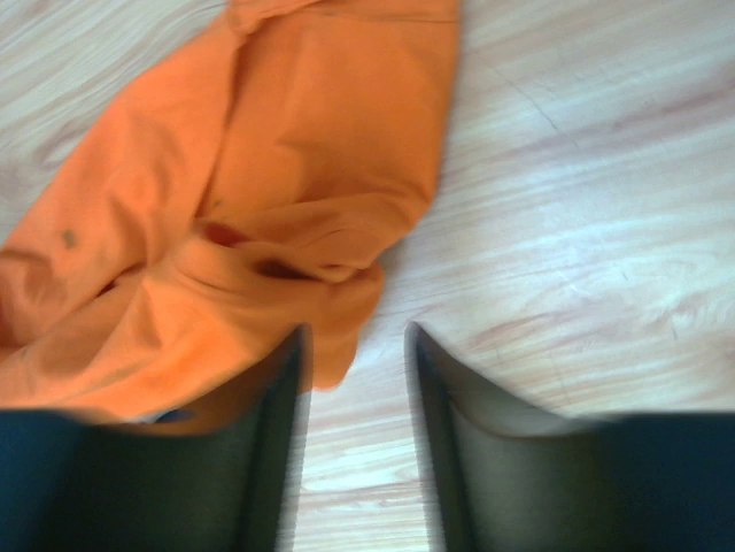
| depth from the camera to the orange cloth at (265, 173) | 24.9 cm |
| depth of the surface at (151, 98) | 24.9 cm |
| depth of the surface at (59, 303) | 30.2 cm |
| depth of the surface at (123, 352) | 25.3 cm |
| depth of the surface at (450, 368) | 10.2 cm |
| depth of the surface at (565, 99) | 21.7 cm |
